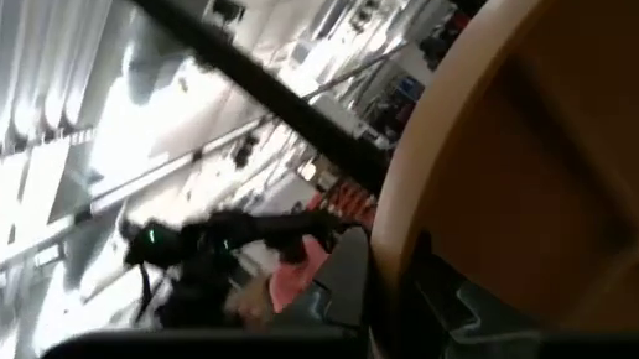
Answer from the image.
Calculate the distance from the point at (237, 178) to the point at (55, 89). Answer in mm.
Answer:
2222 mm
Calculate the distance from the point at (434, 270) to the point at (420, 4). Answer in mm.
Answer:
4528 mm
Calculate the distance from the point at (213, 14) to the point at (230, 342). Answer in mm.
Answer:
3669 mm
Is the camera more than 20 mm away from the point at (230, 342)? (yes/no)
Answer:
yes
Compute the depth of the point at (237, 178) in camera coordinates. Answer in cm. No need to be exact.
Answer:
437 cm
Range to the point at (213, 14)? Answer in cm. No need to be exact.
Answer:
333 cm
